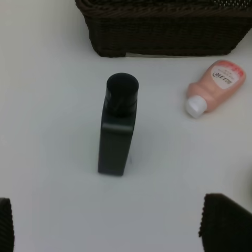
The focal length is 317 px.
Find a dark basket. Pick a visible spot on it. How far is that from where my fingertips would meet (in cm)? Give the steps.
Where the fingertips would meet: pixel (107, 205), depth ≈ 12.4 cm
Dark basket: pixel (164, 31), depth ≈ 48.3 cm
Ahead = object depth - fingertip depth = 48.3 - 12.4 = 35.9 cm
Right of the fingertips ≈ 9.6 cm
Down from the fingertips ≈ -17.6 cm
Distance = √(ahead² + right² + down²) = √(35.9² + 9.6² + (-17.6)²) = 41.1 cm
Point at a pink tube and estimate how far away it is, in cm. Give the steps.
Position in the image: (216, 86)
Opposite edges: (202, 76), (224, 101)
Apparent size = √((224 - 202)² + (101 - 76)²) = 33 px
True size ≈ 4.9 cm
Depth = focal length · true size / apparent size = 317 · 4.9 / 33 = 47.1 cm
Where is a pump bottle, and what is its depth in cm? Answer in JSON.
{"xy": [118, 126], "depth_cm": 31.6}
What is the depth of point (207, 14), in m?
0.446
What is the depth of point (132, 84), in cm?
30.8
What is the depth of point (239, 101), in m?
0.489
